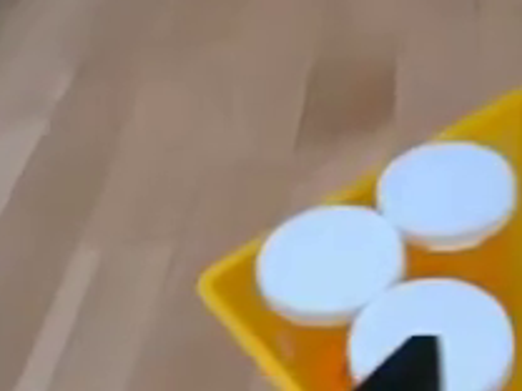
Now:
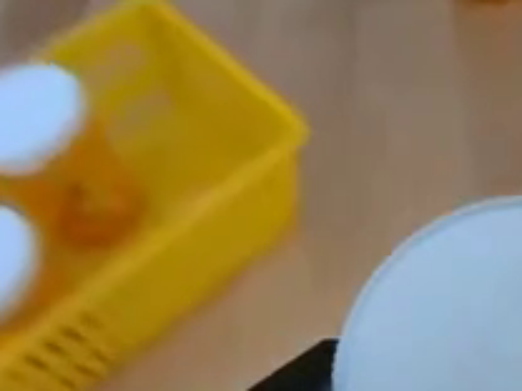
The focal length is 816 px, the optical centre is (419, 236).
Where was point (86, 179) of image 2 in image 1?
[494, 267]
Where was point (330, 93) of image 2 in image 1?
out of view
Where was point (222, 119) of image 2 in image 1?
out of view
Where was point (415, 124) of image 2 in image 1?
out of view
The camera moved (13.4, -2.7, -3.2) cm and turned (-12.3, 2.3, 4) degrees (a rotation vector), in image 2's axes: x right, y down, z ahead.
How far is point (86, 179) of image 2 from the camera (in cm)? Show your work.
In image 1: (494, 267)
Lens distortion: small
With the camera's turn undone = (494, 267) rotated by (12.3, -2.3, -4) degrees = (458, 86)
Shift in x = 458 − 86 = 372 px
Pixels from centre = 458 − 419 = 39 px
Depth = (focal length × move right − pixels from centre × move ahead) ÷ shift = (816 × 13.4 − 39 × (-3.2)) ÷ 372 = (10934.4 − (-124.8)) ÷ 372 = 11059.2 ÷ 372 = 29.7 cm
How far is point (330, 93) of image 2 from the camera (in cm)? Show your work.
In image 1: out of view, so can't triangulate
Depth by eye ≈ 36.2 cm
